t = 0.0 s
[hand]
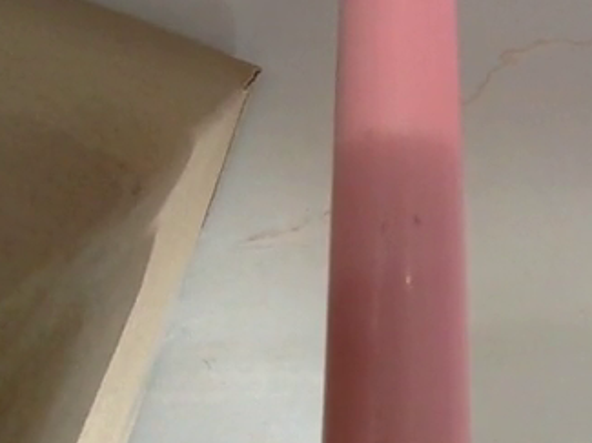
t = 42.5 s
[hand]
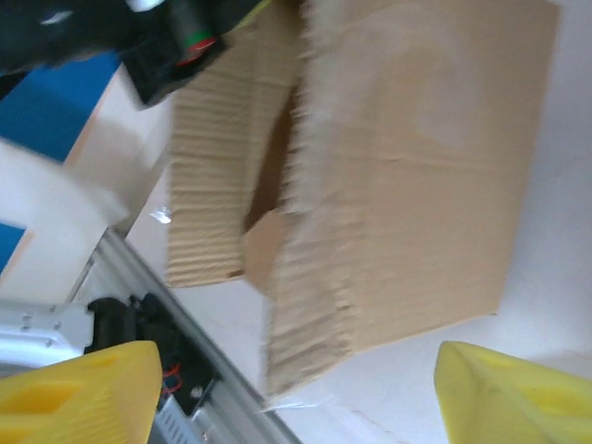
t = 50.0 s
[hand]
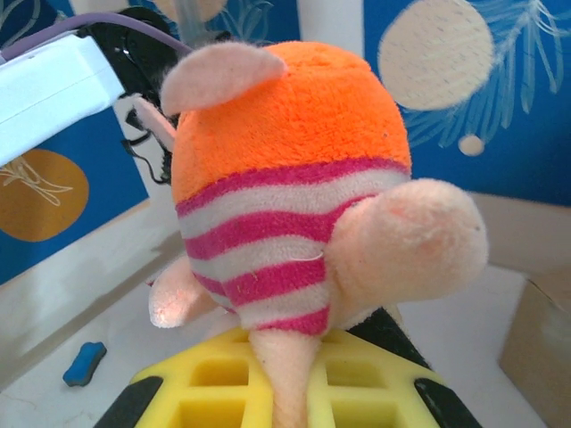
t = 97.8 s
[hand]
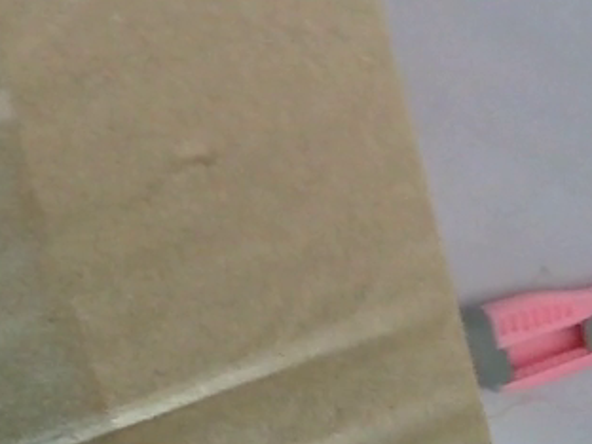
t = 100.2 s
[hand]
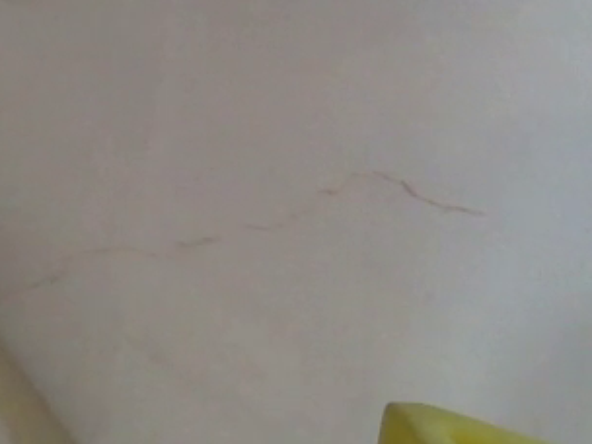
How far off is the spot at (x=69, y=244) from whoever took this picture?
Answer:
About 29cm from the camera.
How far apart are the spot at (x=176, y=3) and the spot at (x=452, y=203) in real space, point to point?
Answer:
About 16cm.
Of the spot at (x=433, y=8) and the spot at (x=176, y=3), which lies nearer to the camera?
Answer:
The closer one is the spot at (x=176, y=3).
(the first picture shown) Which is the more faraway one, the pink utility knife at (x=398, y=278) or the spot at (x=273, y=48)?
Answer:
The spot at (x=273, y=48) lies farther out.
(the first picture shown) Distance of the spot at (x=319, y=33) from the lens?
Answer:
It's about 18cm away.
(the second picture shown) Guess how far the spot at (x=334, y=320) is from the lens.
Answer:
Around 18cm.
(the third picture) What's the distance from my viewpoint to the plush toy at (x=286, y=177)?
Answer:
Depth: 7cm.
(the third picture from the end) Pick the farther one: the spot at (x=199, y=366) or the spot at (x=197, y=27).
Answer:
The more distant is the spot at (x=197, y=27).
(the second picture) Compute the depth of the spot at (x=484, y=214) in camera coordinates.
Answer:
Depth: 26cm.
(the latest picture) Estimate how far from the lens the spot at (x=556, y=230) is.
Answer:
40cm, roughly.
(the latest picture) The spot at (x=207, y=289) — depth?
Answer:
Estimated at 31cm.
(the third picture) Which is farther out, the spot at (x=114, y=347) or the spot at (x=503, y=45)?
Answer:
The spot at (x=114, y=347), by depth.
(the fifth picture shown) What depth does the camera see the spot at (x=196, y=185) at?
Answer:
31cm, roughly.
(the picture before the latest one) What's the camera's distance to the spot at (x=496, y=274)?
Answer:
That's 29cm.
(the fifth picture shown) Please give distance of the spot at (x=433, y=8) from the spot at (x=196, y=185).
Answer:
My estimate is 14cm.
